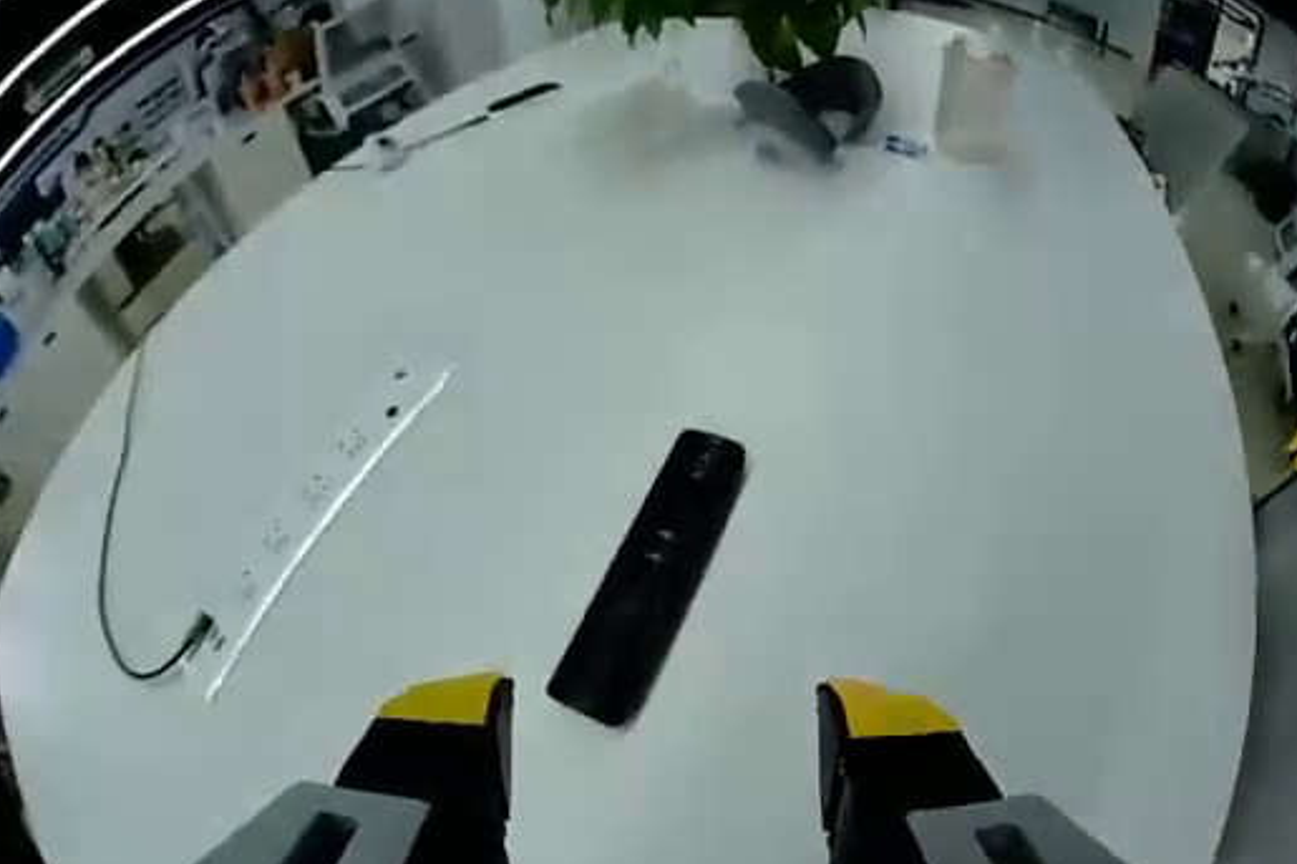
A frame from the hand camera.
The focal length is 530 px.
- Suppose the long black remote control is to be moved into the white power strip's column of the photo. Is the needed shift toward the right?
= no
- If someone who confuses left with right were asked to point at the object on the right here, which would they point at, the long black remote control or the white power strip?
= the white power strip
